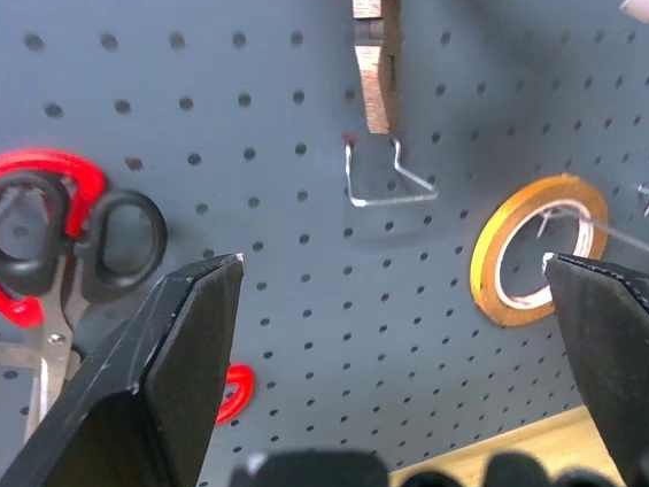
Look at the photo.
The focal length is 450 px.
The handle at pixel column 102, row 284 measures 3 centimetres across.
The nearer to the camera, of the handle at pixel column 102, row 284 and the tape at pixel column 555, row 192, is the handle.
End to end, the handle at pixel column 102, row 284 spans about 5 centimetres.
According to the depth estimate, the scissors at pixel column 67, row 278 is 19 centimetres from the camera.
